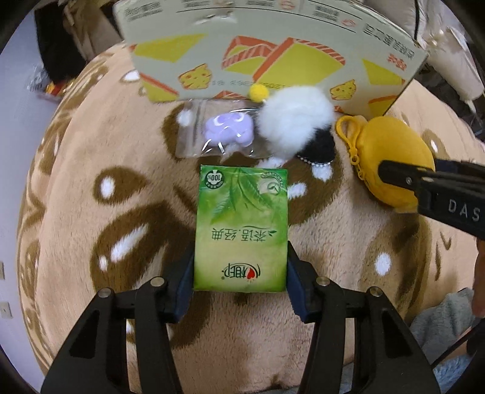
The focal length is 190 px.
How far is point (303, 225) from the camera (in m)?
0.13
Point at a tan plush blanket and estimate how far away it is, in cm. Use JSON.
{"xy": [110, 201], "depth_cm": 12.7}
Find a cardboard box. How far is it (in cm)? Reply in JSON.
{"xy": [191, 48], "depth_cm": 9.7}
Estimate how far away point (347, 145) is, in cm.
14.6
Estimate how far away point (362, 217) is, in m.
0.14
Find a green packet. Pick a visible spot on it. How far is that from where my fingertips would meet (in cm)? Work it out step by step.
Where the fingertips would meet: at (239, 246), depth ≈ 13.1 cm
Green packet: at (241, 233), depth ≈ 9.6 cm
Forward = object depth - fingertip depth = 9.6 - 13.1 = -3.5 cm
Right of the fingertips ≈ 0.1 cm
Down from the fingertips ≈ -1.6 cm
Distance = √(forward² + right² + down²) = √((-3.5)² + 0.1² + (-1.6)²) = 3.8 cm
